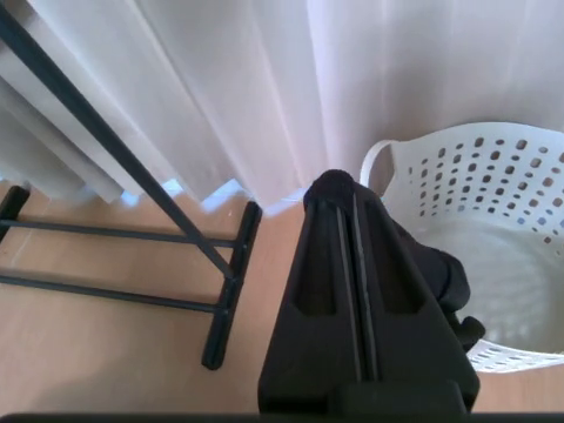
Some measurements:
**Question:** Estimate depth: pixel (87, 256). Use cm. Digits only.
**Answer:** 105

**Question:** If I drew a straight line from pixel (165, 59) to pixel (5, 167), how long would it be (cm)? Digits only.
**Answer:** 70

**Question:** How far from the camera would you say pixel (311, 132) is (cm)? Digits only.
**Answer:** 71

